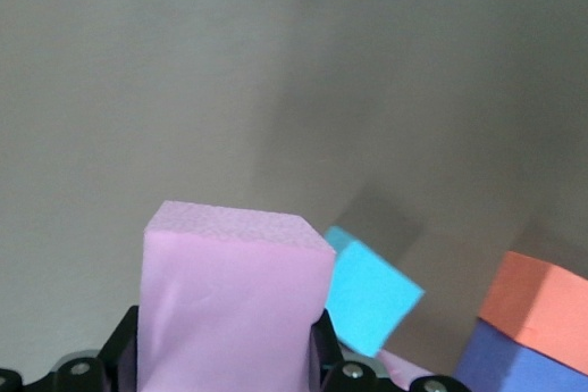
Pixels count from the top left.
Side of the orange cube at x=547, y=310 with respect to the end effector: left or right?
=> Pretty sure it's right.
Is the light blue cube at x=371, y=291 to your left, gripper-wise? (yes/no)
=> No
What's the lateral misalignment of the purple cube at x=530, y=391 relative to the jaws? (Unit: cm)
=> Should be 20.1 cm right.
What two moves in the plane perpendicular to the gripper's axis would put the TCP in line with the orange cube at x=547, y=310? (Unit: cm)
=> It's 21.2 cm right and 4.3 cm down.
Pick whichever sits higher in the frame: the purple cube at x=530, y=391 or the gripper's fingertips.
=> In the frame, the gripper's fingertips appear higher than the purple cube at x=530, y=391.
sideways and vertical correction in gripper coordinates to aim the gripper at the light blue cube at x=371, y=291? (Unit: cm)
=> Move 8.7 cm right and 2.4 cm down.
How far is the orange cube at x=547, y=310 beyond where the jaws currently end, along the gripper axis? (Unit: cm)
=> I'd say 13.5 cm.
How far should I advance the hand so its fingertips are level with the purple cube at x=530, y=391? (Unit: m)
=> Something like 0.130 m.
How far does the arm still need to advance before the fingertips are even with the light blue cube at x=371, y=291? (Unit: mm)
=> Something like 123 mm.
